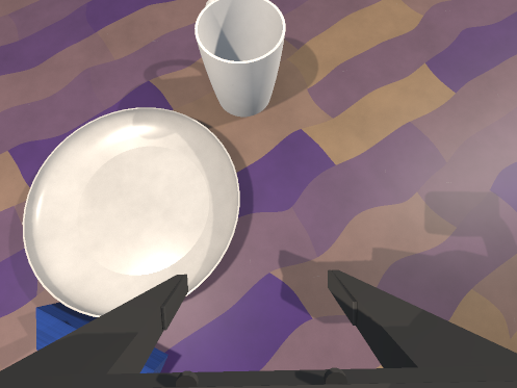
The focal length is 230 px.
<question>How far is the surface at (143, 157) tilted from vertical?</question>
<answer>Roughly 90 deg</answer>
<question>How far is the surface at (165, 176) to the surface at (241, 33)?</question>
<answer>Roughly 7 in</answer>
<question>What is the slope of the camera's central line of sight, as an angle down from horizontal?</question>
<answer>Roughly 74 deg</answer>
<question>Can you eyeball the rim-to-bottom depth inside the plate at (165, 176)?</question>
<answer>Roughly 1 in</answer>
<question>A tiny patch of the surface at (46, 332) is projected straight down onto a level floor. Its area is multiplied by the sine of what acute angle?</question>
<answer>Roughly 56 deg</answer>
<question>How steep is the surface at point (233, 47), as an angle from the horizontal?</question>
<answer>Roughly 84 deg</answer>
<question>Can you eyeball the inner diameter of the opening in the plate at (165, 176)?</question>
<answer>Roughly 9 in</answer>
